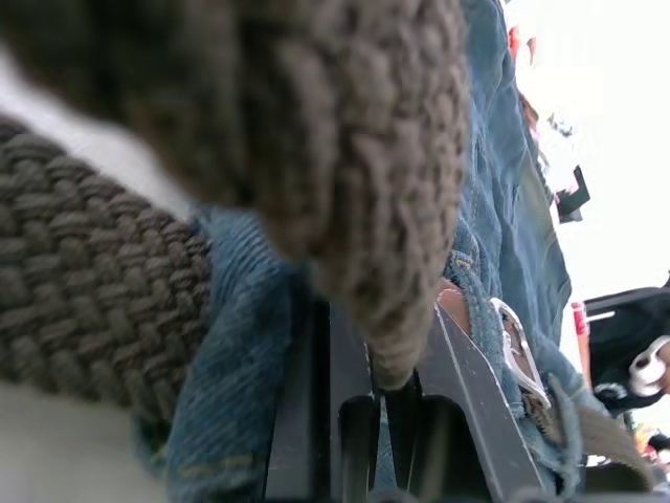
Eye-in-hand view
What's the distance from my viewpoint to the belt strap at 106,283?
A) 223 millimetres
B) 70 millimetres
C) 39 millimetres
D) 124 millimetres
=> B) 70 millimetres
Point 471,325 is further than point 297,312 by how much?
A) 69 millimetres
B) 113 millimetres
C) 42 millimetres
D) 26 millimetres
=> C) 42 millimetres
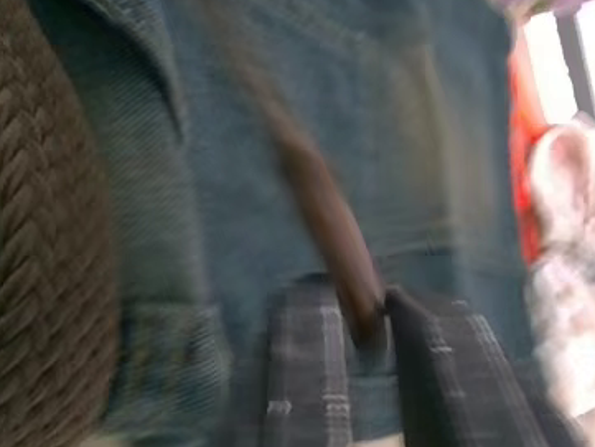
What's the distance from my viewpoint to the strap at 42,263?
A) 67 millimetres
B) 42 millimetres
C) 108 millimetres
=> C) 108 millimetres
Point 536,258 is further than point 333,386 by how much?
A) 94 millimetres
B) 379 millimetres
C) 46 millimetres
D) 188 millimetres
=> B) 379 millimetres
